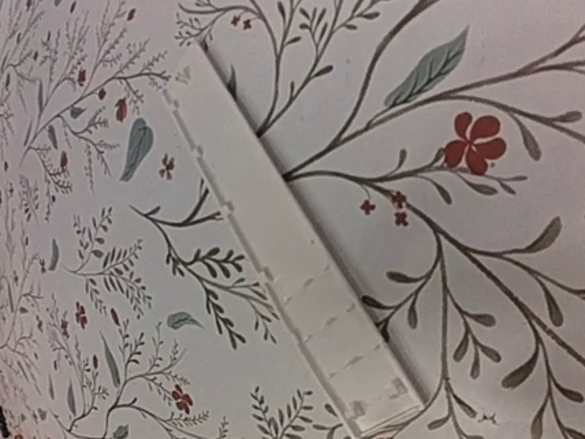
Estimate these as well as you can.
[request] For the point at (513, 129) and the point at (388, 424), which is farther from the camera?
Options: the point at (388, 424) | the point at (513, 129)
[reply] the point at (388, 424)
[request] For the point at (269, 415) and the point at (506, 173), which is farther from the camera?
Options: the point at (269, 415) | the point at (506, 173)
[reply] the point at (269, 415)
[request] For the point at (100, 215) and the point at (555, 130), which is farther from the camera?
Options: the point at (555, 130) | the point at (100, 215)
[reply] the point at (100, 215)
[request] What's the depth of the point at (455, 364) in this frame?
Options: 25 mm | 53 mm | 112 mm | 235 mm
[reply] 112 mm
